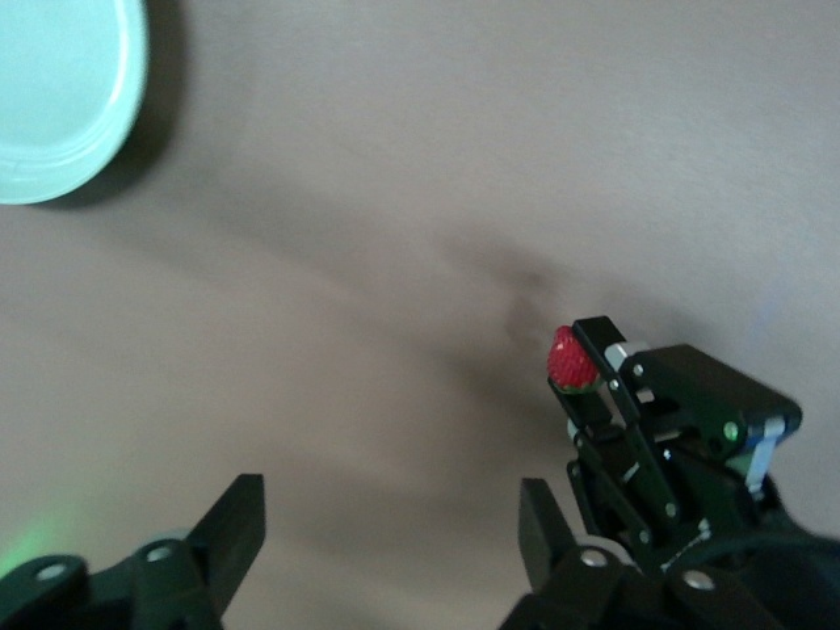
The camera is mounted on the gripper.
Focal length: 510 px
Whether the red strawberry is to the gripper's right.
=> yes
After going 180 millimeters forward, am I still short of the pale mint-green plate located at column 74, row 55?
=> no
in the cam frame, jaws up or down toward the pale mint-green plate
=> up
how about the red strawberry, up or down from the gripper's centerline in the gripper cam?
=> up
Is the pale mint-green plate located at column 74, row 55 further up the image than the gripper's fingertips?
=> yes
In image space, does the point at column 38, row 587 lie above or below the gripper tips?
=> below
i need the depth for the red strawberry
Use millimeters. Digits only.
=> 251
